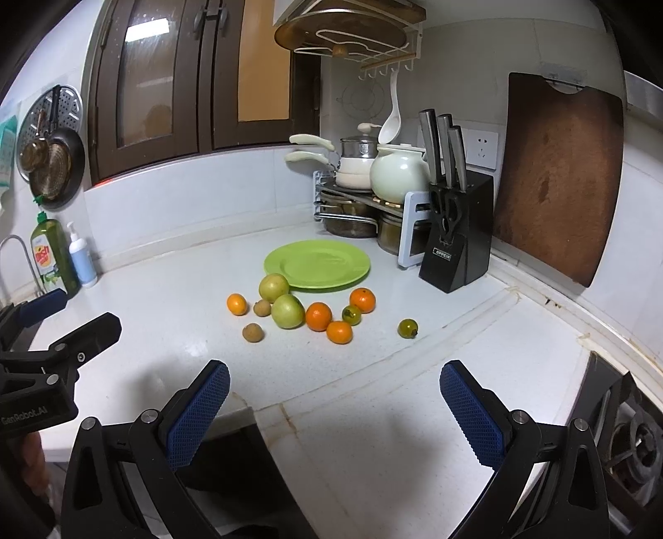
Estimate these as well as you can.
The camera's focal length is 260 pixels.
Give me the range from the camera to the empty green plate at column 318, row 264. Don't use digits.
=> five hundred fifty-seven millimetres
The spot at column 315, row 297 or the spot at column 384, row 426, farther from camera?
=> the spot at column 315, row 297
Estimate, in the real 3D scene, the distance from the black knife block at column 456, row 248 to the empty green plate at column 318, row 264. Don't use digits.
=> two hundred ninety millimetres
Which is more close to camera, the spot at column 248, row 157 or the black knife block at column 456, row 248?
=> the black knife block at column 456, row 248
